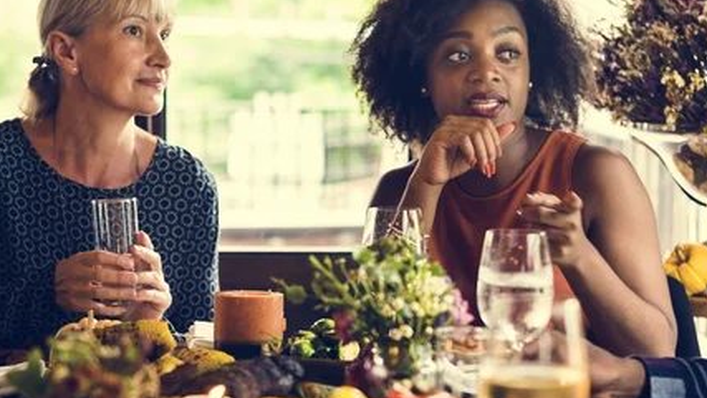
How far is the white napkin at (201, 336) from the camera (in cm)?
226.6
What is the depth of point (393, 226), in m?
2.125
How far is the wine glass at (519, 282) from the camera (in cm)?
169.9
